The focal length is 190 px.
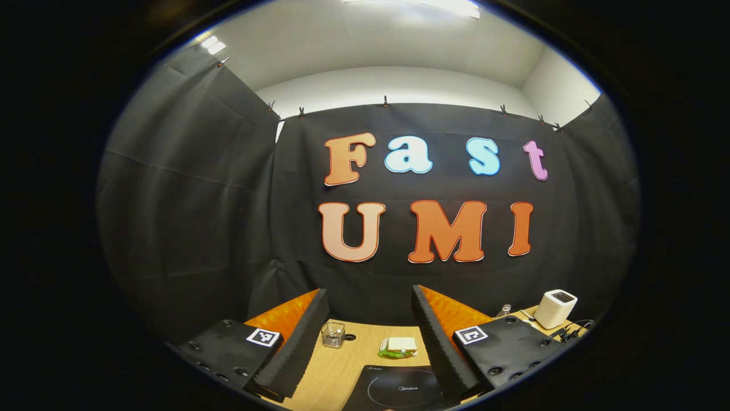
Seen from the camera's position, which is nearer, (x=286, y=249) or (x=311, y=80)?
(x=286, y=249)

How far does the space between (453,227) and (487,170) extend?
320 mm

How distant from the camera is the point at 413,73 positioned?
1.470 m

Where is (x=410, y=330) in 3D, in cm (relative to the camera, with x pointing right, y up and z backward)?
(19.6, -60.1, -58.3)

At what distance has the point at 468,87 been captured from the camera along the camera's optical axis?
1.326 meters

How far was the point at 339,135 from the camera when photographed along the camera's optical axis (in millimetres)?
799

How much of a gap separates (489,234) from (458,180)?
290mm

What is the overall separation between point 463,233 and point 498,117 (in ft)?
2.406

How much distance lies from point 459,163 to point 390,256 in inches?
20.56

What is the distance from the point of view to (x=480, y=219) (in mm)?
629

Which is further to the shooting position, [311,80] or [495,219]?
[311,80]

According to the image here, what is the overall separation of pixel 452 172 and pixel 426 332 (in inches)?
28.02

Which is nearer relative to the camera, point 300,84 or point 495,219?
point 495,219

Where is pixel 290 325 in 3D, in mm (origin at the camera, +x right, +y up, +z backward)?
(-45, -82, -81)

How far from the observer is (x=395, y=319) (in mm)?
665

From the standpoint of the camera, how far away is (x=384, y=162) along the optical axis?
0.737 meters

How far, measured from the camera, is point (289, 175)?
807mm

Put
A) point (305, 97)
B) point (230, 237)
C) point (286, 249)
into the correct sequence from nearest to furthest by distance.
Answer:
point (230, 237), point (286, 249), point (305, 97)

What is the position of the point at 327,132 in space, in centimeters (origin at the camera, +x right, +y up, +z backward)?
(-18.5, 40.7, -81.6)

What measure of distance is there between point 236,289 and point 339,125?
951 mm

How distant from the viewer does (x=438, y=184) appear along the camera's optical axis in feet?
2.228

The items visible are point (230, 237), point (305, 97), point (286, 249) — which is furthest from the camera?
point (305, 97)

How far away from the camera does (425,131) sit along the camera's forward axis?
28.40 inches
